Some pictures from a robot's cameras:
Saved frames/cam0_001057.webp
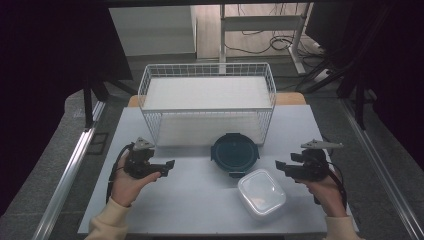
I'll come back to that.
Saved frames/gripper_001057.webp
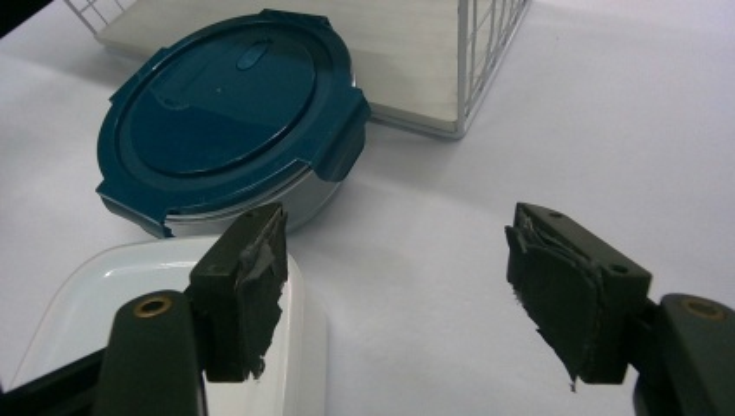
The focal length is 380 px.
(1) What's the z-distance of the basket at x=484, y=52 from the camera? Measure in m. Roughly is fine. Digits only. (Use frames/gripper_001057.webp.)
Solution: 0.26
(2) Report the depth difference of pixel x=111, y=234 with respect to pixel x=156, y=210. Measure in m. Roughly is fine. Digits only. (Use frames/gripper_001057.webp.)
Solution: 0.08
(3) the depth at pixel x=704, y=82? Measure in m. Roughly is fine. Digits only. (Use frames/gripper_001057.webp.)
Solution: 0.23
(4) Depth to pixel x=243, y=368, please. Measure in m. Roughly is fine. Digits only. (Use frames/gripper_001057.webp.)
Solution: 0.07
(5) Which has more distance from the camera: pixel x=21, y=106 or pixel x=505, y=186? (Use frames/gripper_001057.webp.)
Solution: pixel x=21, y=106
